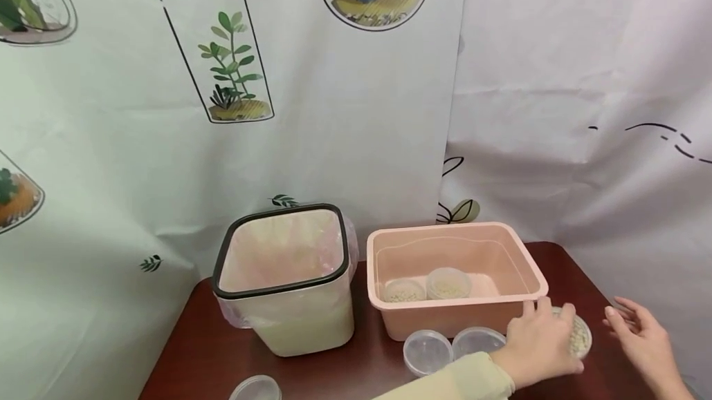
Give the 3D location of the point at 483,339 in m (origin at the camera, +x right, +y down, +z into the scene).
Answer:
(0.206, 0.249, 0.498)

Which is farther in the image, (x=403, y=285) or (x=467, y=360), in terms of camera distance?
(x=403, y=285)

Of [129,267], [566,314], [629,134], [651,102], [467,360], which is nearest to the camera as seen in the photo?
[467,360]

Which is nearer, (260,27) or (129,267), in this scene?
(260,27)

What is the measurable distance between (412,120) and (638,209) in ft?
1.529

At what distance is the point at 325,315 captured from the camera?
545mm

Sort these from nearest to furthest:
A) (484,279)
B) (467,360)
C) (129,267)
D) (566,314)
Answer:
(467,360) → (566,314) → (129,267) → (484,279)

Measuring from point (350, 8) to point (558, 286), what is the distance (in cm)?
79.3

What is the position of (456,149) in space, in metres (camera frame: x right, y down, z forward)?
(0.220, -0.122, 0.681)

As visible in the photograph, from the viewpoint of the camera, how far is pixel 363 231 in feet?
2.616

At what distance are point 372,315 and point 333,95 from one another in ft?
1.723

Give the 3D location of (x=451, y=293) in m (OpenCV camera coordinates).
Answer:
(0.195, 0.210, 0.634)

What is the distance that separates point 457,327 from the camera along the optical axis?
1.955ft

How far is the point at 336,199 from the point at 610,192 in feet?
1.866

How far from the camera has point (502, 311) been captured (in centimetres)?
56.2

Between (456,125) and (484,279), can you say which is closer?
(456,125)

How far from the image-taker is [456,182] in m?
0.743

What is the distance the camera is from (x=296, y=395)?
0.623 metres

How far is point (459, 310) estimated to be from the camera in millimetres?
574

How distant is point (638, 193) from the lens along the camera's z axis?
0.563 meters

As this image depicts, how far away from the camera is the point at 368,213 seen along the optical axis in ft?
2.503

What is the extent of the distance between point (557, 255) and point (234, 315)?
0.781 m

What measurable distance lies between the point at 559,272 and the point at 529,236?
11.8cm
